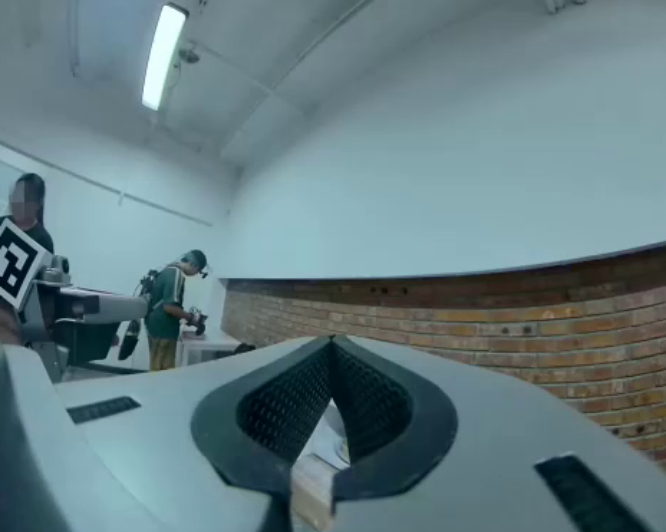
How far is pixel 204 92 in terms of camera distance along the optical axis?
1663mm

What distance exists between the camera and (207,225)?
8.993 ft

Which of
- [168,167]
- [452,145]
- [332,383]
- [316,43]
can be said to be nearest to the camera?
[332,383]

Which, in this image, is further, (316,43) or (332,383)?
(316,43)

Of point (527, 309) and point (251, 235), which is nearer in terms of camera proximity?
point (527, 309)

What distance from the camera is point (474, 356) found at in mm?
798

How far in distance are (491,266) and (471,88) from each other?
95.4 centimetres

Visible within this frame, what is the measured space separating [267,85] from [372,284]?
6.535ft

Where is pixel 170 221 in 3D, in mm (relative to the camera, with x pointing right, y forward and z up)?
(-2099, 2384, 495)

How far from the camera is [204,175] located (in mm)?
2667

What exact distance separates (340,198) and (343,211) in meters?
0.105

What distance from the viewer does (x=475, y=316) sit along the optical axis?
82.3 cm

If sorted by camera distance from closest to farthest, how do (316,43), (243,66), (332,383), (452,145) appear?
(332,383) → (452,145) → (316,43) → (243,66)

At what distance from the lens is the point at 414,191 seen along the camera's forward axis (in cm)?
98.4

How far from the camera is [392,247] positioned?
1.028 m

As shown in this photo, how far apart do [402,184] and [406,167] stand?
0.103 m

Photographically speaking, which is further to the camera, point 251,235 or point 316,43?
point 251,235

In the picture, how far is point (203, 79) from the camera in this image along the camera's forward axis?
1.497m

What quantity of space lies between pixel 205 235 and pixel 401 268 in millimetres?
2725

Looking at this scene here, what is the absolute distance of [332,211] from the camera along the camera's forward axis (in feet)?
4.511

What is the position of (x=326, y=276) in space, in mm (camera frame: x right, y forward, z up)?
(-39, 1310, -61)

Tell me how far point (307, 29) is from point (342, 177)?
4.200ft

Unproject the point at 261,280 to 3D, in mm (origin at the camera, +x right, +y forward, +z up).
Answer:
(-706, 2134, -153)
